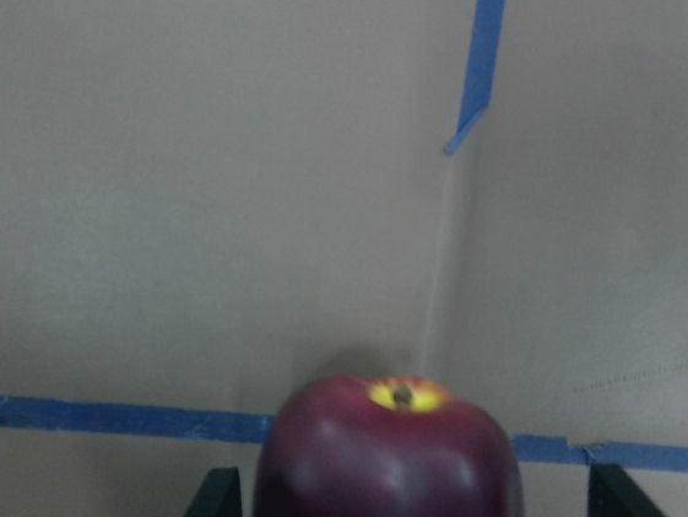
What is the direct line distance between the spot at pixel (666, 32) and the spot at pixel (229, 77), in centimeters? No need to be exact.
15
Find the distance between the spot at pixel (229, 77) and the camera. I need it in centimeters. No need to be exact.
18
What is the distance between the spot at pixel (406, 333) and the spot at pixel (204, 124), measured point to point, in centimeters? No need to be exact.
9
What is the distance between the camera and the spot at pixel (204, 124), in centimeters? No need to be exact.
18
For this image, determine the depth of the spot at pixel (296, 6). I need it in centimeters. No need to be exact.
18
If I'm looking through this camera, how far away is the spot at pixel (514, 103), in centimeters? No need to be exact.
19
